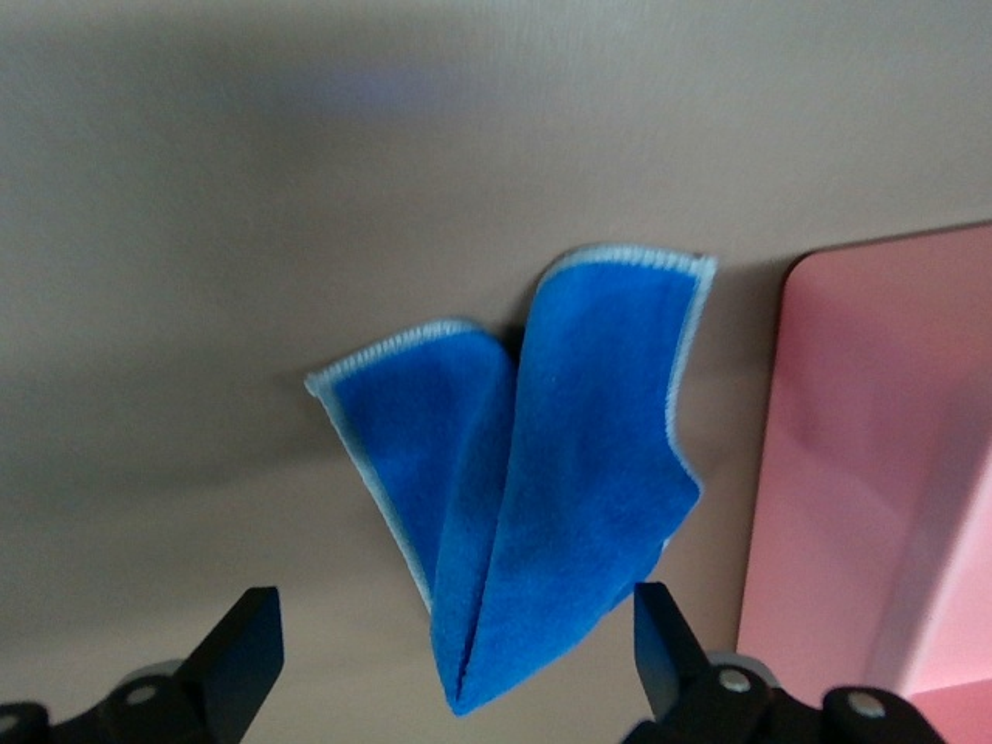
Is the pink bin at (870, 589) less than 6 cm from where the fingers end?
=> no
